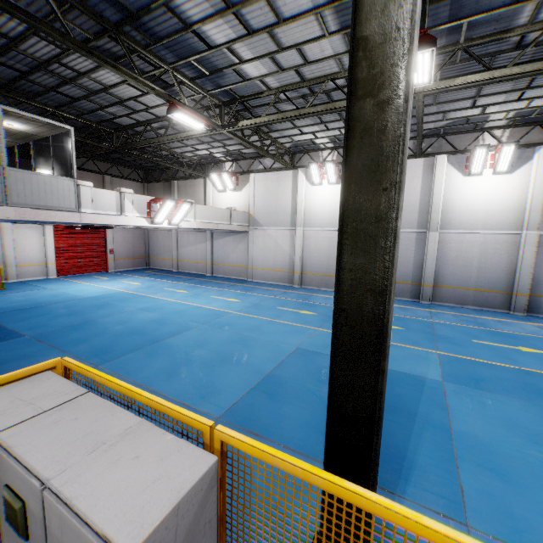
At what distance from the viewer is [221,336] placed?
31.2 ft

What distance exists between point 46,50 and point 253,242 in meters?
14.1

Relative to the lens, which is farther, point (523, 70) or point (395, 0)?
point (523, 70)

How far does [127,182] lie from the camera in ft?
79.2

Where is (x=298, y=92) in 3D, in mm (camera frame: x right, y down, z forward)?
(1054, -7079, 10711)

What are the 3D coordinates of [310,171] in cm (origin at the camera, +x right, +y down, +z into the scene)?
(248, -627, 1708)

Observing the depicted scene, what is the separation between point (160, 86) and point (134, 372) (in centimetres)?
1049

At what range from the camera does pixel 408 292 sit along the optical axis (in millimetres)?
15867

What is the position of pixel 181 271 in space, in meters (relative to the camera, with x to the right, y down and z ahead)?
(-8.12, 0.04, 24.64)

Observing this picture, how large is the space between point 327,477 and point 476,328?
1270 cm

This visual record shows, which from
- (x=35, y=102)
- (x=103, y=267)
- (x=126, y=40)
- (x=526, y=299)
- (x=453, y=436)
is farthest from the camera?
(x=103, y=267)

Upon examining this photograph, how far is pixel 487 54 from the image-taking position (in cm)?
818

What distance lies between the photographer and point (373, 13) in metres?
1.90

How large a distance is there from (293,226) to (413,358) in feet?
40.7

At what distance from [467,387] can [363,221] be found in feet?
22.9

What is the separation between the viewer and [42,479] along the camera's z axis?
149cm

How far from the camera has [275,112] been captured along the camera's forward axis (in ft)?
41.2

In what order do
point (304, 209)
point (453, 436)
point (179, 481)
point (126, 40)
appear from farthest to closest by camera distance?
1. point (304, 209)
2. point (126, 40)
3. point (453, 436)
4. point (179, 481)

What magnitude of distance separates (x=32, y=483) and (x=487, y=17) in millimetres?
11505

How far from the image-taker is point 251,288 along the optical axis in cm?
1822

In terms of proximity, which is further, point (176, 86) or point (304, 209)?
point (304, 209)

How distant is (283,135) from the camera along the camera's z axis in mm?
15391
